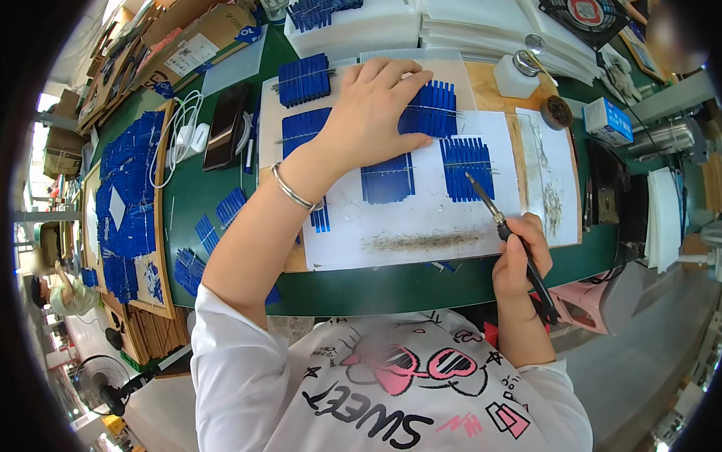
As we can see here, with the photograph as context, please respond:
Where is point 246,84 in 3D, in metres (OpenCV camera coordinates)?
(-0.207, -0.247, 0.330)

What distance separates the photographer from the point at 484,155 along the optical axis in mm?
274

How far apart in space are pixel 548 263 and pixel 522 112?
0.736 ft

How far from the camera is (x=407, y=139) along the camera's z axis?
0.777 feet

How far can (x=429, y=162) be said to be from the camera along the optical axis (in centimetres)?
28.4

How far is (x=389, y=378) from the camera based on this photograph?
0.219 metres

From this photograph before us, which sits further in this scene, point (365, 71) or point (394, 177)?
point (394, 177)

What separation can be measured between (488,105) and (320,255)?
317 millimetres

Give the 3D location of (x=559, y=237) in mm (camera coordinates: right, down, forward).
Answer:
(292, 16, 262)

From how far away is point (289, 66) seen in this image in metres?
0.284

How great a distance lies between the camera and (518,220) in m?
0.205

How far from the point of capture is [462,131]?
0.896ft

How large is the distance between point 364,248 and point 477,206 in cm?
15.6

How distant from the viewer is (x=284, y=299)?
1.149 feet

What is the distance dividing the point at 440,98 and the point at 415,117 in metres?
0.039

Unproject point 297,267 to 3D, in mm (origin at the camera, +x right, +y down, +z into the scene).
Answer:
(-86, 55, 313)

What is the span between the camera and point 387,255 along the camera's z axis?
297 millimetres

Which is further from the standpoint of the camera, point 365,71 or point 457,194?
point 457,194

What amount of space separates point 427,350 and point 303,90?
1.238 feet

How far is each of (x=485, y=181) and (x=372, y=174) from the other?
0.146 metres
